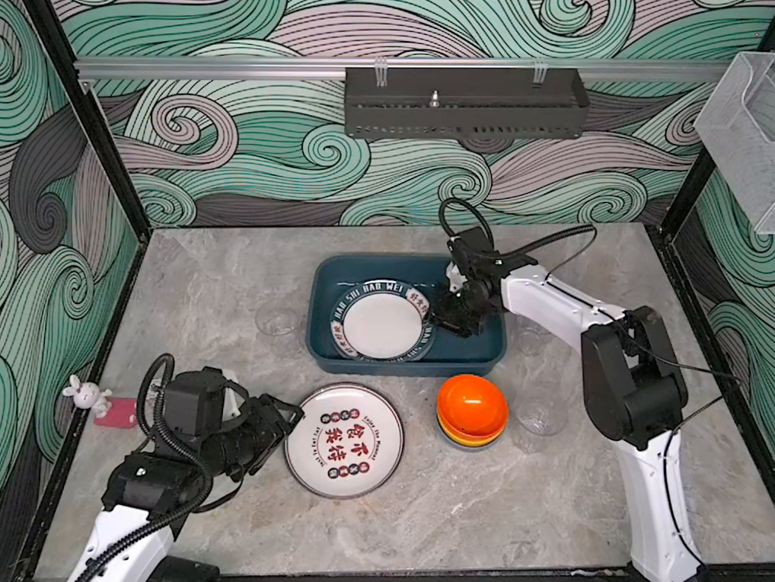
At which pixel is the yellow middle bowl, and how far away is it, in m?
(456, 438), 0.867 m
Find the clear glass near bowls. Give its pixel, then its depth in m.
(540, 419), 0.939 m
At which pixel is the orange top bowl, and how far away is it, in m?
(470, 406), 0.917 m
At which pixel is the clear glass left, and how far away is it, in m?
(274, 317), 1.048 m
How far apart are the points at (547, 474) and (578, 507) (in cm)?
6.5
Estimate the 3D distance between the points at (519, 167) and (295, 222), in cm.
51.2
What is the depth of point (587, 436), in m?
0.93
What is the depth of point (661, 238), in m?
1.29
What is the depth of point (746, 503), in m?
0.86
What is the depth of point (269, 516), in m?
0.85
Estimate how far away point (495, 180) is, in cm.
120.7
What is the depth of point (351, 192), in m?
1.22
